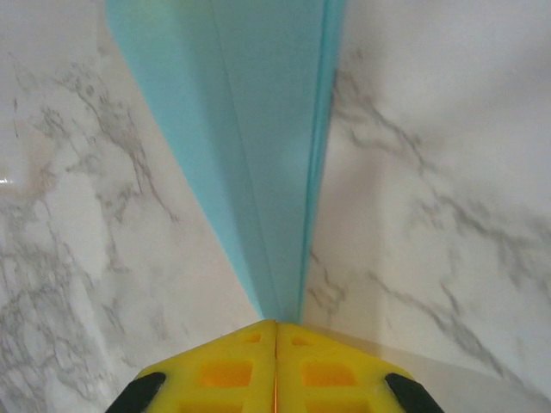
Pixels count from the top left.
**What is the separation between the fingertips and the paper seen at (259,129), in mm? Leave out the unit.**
58

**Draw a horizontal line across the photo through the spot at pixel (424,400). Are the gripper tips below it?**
no

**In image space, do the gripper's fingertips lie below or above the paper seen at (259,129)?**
below

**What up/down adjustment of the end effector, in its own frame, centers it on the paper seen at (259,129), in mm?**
up by 53

